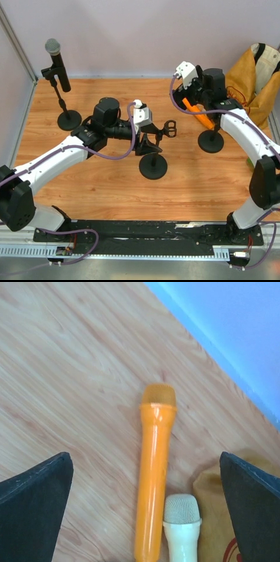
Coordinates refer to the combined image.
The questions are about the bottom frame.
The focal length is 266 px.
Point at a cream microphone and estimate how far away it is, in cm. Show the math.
Location: (181, 529)
Edges: (165, 535), (198, 535)
Size in pixels = 198 - 165 = 33 px
Actual size ≈ 3.9 cm
Distance = focal length · actual size / size in pixels = 266 · 3.9 / 33 = 31.4 cm
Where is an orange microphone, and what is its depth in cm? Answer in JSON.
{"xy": [152, 486], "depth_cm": 32.0}
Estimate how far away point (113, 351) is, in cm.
35.5
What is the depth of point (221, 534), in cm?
30.1
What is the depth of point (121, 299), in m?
0.372
